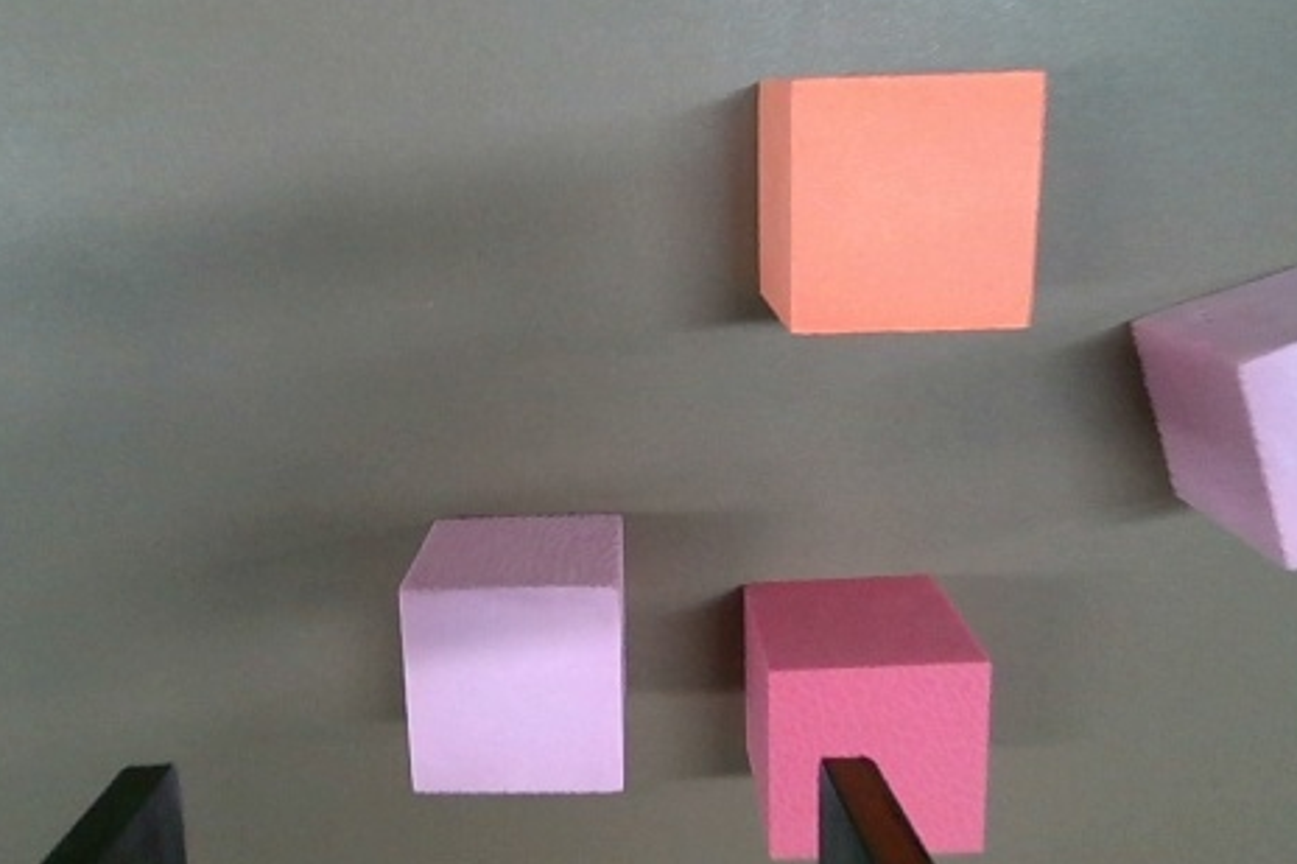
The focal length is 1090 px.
Let's figure out how wide the pale pink block at 512,647 is.
A) 272 mm
B) 127 mm
C) 59 mm
D) 581 mm
C) 59 mm
In three-dimensional space, how far apart are the pale pink block at 512,647 and the red block at 870,706?
A) 99 mm
B) 170 mm
C) 294 mm
A) 99 mm
From the camera, how far is the red block at 870,706?
A) 293 mm
B) 453 mm
C) 189 mm
A) 293 mm
